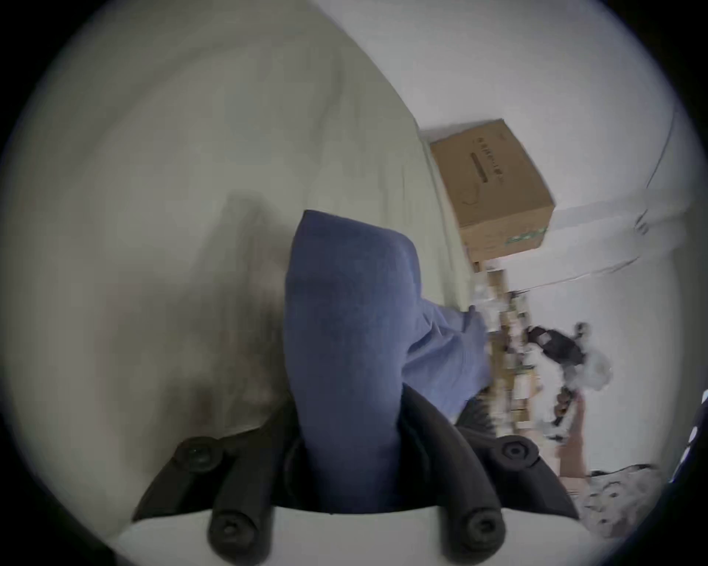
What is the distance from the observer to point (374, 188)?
19.4 centimetres

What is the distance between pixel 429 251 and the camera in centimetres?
31.4

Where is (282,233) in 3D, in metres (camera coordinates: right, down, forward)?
(-0.037, -0.026, 0.101)

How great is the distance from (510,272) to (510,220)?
7.542 feet

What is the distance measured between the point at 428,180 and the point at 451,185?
1.848 feet

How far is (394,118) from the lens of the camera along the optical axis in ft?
1.204

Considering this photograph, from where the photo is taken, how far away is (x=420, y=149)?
52.8 cm

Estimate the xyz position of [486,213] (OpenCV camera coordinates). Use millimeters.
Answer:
(581, -310, 774)

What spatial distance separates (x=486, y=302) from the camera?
843 millimetres

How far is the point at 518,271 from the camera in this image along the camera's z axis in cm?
240.1

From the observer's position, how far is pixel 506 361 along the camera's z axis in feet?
4.316

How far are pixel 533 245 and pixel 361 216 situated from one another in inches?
52.45

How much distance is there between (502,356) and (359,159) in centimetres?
178.2

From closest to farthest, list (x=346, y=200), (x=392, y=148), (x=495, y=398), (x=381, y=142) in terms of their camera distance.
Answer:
1. (x=346, y=200)
2. (x=381, y=142)
3. (x=392, y=148)
4. (x=495, y=398)

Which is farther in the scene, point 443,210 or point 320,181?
point 443,210

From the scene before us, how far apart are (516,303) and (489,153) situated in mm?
2286

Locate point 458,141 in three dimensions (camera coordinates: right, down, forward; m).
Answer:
(0.579, -0.796, 0.901)

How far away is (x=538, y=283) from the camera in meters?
2.343

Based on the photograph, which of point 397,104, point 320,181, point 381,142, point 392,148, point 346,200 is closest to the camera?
point 320,181

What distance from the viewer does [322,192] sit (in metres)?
0.130

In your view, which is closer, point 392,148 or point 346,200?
point 346,200

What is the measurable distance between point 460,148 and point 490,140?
0.592 ft

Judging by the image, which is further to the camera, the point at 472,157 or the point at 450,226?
the point at 472,157
